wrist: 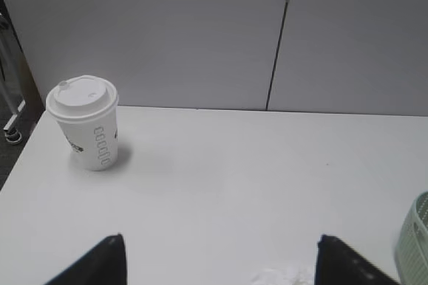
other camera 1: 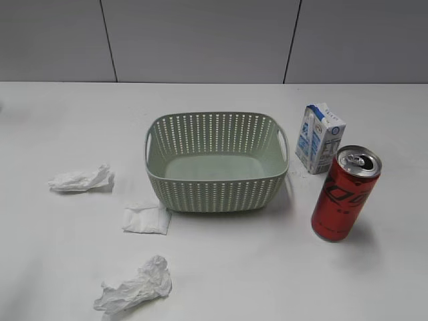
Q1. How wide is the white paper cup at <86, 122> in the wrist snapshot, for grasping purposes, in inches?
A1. 2.9 inches.

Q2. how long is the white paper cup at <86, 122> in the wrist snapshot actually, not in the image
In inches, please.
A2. 4.9 inches.

